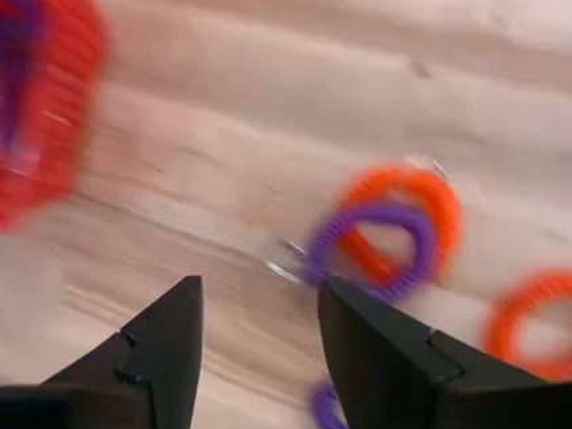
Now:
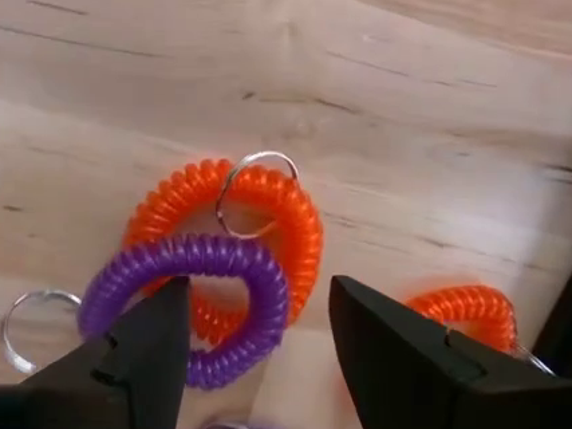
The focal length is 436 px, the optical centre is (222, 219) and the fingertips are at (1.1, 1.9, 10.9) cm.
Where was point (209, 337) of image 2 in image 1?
[382, 275]
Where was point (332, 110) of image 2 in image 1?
[468, 140]
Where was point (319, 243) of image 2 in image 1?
[463, 225]
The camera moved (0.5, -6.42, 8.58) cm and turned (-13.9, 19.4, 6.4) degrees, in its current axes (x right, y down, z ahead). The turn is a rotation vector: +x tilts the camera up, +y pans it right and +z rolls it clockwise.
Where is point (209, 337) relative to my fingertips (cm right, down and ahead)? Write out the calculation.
Same point in image 1: (382, 275)
Lens distortion: small
Corrected for the turn = (382, 275) rotated by (13.9, -19.4, -6.4) degrees = (227, 159)
Disparity in y = 159 - 337 = -178 px
Pixels from centre = 159 - 219 = -60 px
Depth = (focal length · move down - pixels from centre · move ahead) / disparity = (436 · (-6.42) - (-60) · 8.58) / (-178) = (-2799.12 - (-514.8)) / (-178) = -2284.32 / (-178) = 12.8 cm
Right of the camera = (x - centre x) · depth / focal length = (209 - 222) · 12.8 / 436 = -0.4 cm
Down from the camera = (y - centre y) · depth / focal length = (337 - 219) · 12.8 / 436 = 3.5 cm
Offset = (right, down, depth) - fingertips = (-0.4, 3.5, 12.8) - (1.1, 1.9, 10.9) = (-1.5, 1.6, 1.9) cm
Between the fingers? no
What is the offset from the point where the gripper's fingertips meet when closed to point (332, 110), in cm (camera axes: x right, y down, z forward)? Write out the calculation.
Same point in image 1: (468, 140)
Lens distortion: small
Corrected for the turn = (468, 140) rotated by (13.9, -19.4, -6.4) degrees = (295, 21)
Disparity in y = 21 - 110 = -89 px
Pixels from centre = 21 - 219 = -198 px
Depth = (focal length · move down - pixels from centre · move ahead) / disparity = (436 · (-6.42) - (-198) · 8.58) / (-89) = (-2799.12 - (-1698.84)) / (-89) = -1100.28 / (-89) = 12.4 cm
Right of the camera = (x - centre x) · depth / focal length = (332 - 222) · 12.4 / 436 = 3.1 cm
Down from the camera = (y - centre y) · depth / focal length = (110 - 219) · 12.4 / 436 = -3.1 cm
Offset = (right, down, depth) - fingertips = (3.1, -3.1, 12.4) - (1.1, 1.9, 10.9) = (2.0, -5.0, 1.5) cm
Between the fingers? no
